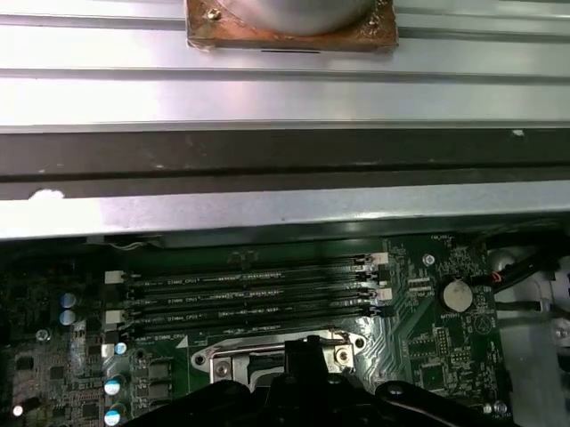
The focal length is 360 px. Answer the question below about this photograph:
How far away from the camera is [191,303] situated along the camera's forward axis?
20.1 centimetres

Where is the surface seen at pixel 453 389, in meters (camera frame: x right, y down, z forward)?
(0.106, 0.107, 0.217)

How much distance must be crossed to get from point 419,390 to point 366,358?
0.112m

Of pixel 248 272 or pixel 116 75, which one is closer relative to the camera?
pixel 248 272

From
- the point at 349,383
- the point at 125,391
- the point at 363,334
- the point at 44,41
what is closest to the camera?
the point at 349,383

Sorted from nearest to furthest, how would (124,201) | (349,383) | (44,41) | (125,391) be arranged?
(124,201) → (349,383) → (125,391) → (44,41)

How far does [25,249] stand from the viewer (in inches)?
6.00

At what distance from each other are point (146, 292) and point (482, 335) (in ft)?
0.688

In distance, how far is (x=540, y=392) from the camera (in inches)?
9.42

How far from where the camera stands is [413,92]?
27.4cm

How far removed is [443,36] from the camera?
0.285 metres

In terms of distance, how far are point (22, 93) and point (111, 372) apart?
0.614 ft

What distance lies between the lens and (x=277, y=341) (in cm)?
20.3

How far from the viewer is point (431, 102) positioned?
27.4cm

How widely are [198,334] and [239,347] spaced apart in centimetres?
2.4

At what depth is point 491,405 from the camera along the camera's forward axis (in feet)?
0.717

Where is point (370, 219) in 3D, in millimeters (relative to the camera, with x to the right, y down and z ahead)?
(17, 0, 70)

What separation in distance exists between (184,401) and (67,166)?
7.1 cm

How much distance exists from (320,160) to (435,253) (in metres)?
0.190

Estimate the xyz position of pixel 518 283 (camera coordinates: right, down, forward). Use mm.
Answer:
(171, 48, 254)

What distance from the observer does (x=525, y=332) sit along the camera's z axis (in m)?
0.246

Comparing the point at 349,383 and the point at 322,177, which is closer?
the point at 322,177

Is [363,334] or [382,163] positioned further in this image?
[363,334]
